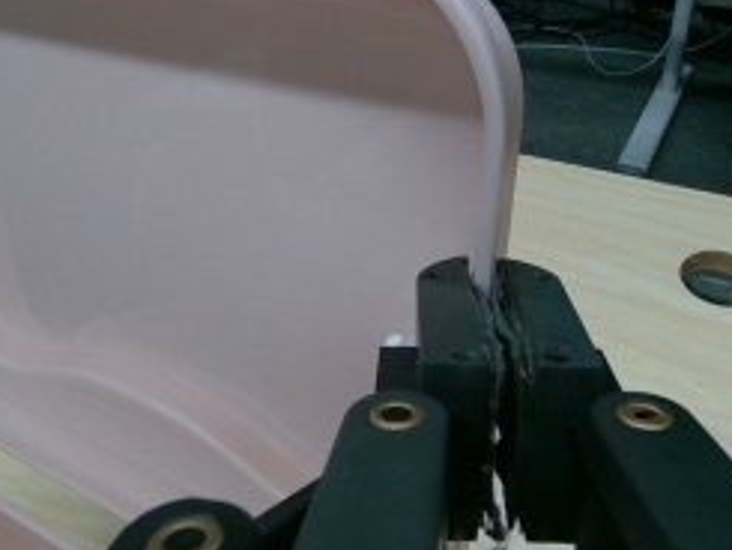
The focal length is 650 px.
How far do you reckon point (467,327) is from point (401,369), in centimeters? 1.0
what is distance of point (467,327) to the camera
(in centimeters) 8.4
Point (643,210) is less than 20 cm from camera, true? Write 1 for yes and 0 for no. 0
